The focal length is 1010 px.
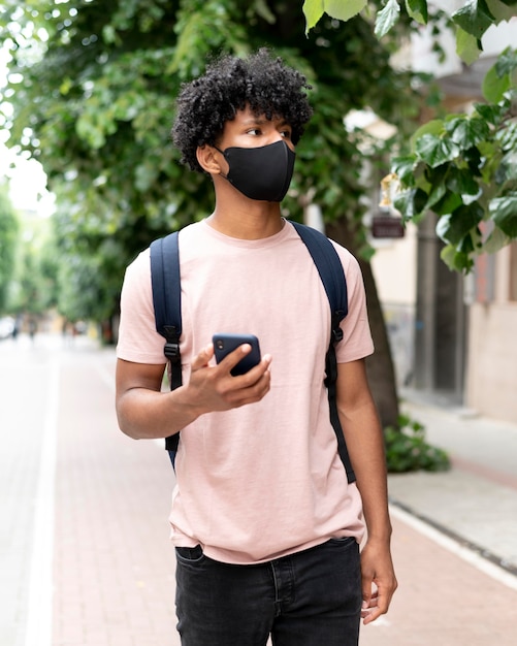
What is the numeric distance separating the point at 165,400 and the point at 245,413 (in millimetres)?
221

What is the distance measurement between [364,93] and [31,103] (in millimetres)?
3155

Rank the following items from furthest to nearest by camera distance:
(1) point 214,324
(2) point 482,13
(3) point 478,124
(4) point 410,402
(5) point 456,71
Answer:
(4) point 410,402 → (5) point 456,71 → (3) point 478,124 → (2) point 482,13 → (1) point 214,324

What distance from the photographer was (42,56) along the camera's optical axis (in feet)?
33.1

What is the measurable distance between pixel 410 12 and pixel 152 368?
4.50 feet

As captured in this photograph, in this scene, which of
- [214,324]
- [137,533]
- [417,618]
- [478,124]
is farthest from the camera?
[137,533]

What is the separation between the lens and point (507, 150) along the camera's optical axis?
4023mm

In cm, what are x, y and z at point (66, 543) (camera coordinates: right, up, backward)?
(-141, -162, -745)

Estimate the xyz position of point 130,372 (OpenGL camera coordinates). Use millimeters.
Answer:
(-290, -111, -2301)

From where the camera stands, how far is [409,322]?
18.1m

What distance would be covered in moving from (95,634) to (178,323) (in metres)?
3.59

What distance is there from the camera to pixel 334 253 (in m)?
2.39

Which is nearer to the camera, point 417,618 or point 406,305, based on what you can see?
point 417,618

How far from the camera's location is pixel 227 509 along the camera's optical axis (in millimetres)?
2246

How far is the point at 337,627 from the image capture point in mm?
2303

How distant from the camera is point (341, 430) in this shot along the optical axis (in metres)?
2.42

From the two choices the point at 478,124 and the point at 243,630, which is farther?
the point at 478,124

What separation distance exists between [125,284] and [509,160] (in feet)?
6.96

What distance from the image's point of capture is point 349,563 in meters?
2.34

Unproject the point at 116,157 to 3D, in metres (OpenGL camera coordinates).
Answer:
(-1.36, 1.58, -9.70)

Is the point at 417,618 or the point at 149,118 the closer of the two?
the point at 417,618

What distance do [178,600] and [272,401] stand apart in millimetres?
535

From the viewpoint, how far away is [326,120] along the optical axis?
8.84 meters
